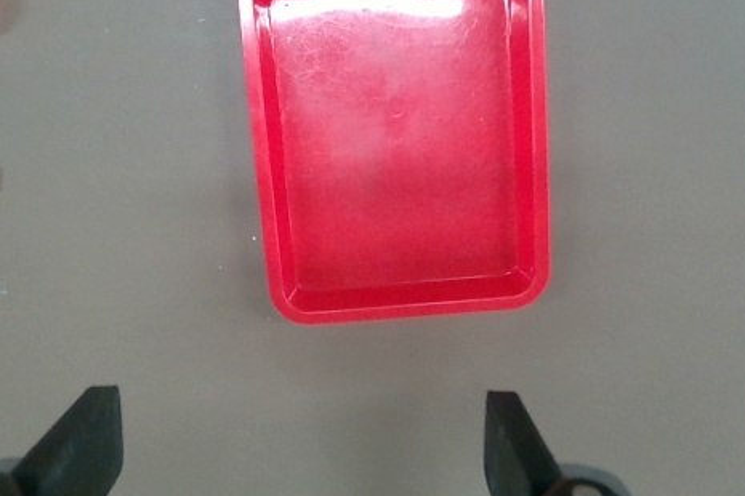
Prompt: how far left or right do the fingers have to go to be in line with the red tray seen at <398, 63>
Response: Right: 0.059 m.

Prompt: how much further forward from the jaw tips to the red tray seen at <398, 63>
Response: Roughly 0.425 m.

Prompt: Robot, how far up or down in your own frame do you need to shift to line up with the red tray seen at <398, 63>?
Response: Up: 0.118 m.

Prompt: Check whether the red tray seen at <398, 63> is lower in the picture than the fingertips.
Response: No.

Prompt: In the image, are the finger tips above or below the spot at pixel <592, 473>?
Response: Above.

